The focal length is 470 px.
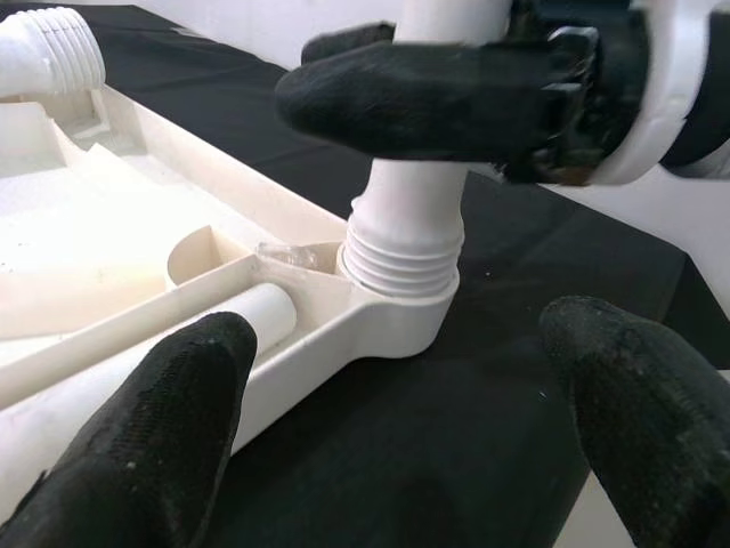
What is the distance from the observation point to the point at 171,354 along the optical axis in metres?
0.076

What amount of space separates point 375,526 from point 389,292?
0.089 metres

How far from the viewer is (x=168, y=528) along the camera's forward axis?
2.47 inches

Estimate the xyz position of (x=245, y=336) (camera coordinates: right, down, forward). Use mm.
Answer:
(-25, 13, 95)

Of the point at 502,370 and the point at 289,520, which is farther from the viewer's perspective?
the point at 502,370

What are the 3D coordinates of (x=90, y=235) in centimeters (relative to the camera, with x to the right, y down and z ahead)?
(-15.1, -2.0, 25.0)

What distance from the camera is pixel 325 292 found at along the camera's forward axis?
0.675 feet

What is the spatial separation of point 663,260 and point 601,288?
0.086m

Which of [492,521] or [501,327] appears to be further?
[501,327]

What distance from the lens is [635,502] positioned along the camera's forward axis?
68 millimetres

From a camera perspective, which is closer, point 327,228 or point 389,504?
point 389,504

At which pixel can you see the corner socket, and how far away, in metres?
(399, 321), 0.205 metres

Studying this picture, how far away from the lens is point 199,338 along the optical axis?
82mm

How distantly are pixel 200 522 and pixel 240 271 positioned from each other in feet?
0.464

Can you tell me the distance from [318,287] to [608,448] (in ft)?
0.482

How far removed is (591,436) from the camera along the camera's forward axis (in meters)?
0.079

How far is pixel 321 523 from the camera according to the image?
15.7 cm

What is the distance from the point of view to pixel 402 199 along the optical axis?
18.0cm
